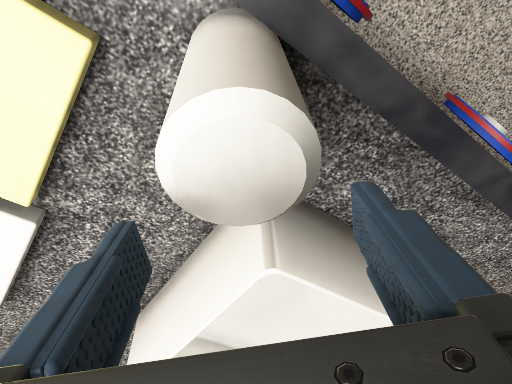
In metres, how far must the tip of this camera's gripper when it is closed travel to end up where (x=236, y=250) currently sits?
0.223

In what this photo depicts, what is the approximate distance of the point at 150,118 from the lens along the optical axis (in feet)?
1.169

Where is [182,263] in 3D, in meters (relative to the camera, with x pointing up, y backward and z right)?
(-0.107, -0.504, -0.110)

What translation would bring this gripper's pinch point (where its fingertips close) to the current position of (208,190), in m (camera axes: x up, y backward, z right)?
(0.018, -0.028, -0.021)

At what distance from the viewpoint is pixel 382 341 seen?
2.36 inches

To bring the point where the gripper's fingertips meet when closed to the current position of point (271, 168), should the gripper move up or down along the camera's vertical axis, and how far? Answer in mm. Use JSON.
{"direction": "up", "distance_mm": 29}

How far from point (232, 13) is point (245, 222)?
184mm

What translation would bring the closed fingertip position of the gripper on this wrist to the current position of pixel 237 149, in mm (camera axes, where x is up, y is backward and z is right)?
(38, -13, -5)

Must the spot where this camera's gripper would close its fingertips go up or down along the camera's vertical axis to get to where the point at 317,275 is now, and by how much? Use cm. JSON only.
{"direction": "down", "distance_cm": 6.6}

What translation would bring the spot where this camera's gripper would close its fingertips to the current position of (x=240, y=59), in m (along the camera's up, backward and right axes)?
(0.090, -0.034, -0.004)

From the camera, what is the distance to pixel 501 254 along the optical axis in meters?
0.537

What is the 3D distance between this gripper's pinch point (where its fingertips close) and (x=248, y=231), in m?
0.215

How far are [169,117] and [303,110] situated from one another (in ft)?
0.217

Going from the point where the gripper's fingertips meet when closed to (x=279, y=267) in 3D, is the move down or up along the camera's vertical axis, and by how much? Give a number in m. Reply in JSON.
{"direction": "down", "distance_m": 0.052}

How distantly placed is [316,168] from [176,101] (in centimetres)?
8.1

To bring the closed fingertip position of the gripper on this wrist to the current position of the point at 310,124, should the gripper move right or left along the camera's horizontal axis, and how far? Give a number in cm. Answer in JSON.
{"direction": "right", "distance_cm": 3.2}

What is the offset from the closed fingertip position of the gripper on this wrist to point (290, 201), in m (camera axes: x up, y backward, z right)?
(0.012, -0.036, 0.023)

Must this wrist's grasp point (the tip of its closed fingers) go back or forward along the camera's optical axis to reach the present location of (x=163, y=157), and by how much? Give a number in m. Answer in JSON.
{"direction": "forward", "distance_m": 0.019}

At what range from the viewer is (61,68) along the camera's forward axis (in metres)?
0.295

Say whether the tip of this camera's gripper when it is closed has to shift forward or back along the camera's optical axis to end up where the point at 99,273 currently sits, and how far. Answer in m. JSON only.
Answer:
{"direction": "back", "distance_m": 0.038}
